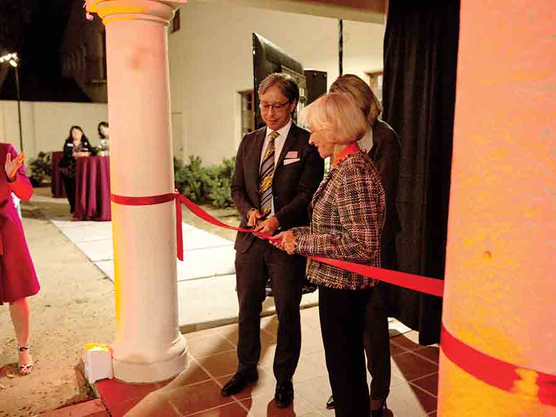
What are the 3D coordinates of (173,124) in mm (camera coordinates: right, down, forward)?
(-2839, -2278, 14482)

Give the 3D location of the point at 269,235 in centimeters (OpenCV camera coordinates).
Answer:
(-5, 14, 287)

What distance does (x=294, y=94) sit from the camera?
2.96 meters

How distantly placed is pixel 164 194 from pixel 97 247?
15.3ft

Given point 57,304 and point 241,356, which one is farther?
point 57,304

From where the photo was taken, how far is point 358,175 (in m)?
2.06

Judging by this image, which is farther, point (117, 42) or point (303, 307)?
point (303, 307)

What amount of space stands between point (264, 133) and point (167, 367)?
1.58m

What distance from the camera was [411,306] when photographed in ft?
13.4

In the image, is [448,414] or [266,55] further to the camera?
[266,55]

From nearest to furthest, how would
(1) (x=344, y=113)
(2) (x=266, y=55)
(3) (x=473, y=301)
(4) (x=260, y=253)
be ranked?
(3) (x=473, y=301) → (1) (x=344, y=113) → (4) (x=260, y=253) → (2) (x=266, y=55)

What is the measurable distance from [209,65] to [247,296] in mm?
10086

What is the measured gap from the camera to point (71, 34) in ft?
83.3

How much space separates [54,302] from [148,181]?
2.62 meters

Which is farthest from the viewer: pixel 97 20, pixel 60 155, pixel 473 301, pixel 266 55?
pixel 97 20

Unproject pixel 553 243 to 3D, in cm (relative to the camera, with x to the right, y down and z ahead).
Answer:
(43, 5, 84)

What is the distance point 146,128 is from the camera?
3.13 metres

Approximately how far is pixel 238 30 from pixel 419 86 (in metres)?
8.09

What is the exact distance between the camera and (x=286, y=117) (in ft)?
9.84

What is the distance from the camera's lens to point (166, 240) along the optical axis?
331 cm

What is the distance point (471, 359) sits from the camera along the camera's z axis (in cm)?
96

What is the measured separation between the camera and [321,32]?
28.8 feet

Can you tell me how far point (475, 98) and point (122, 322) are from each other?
113 inches
